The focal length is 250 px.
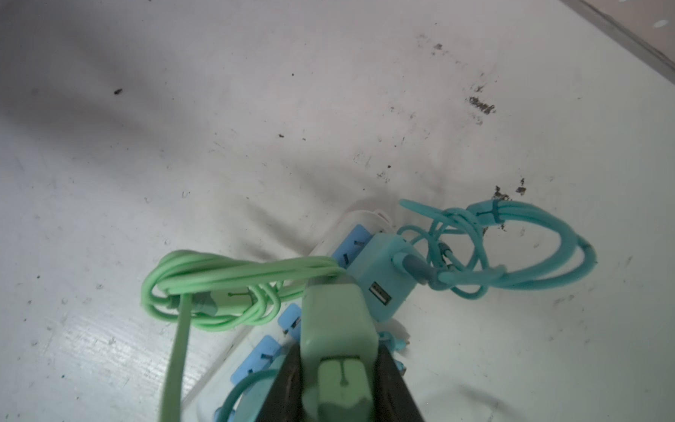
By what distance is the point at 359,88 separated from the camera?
0.22 m

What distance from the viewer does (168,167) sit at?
186 mm

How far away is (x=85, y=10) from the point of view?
0.19 metres

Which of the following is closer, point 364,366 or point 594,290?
point 364,366

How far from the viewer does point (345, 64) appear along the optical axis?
215 mm

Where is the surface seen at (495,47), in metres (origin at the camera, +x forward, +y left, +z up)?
(0.241, -0.150, 0.144)

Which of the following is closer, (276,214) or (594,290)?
(276,214)

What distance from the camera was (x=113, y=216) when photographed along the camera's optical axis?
177mm

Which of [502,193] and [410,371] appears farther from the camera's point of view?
[502,193]

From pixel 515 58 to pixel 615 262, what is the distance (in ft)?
0.67

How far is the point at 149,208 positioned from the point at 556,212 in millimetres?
343

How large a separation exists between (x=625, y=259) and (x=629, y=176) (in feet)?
0.26

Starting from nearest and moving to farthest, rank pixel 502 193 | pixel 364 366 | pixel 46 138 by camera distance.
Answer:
pixel 364 366 < pixel 46 138 < pixel 502 193

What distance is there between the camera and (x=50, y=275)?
16.8 centimetres

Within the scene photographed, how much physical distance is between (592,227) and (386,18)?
26.4 cm

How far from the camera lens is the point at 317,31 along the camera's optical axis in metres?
0.21

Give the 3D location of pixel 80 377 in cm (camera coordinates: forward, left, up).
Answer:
(16.7, 17.0, -10.3)

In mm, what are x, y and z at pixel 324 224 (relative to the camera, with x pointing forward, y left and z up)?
(201, 10, -10)

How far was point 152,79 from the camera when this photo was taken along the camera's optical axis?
0.622 ft

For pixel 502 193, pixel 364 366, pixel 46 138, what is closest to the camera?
pixel 364 366

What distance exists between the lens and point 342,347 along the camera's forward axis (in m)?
0.08

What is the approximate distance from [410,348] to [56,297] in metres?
0.25

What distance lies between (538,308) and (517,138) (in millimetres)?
145
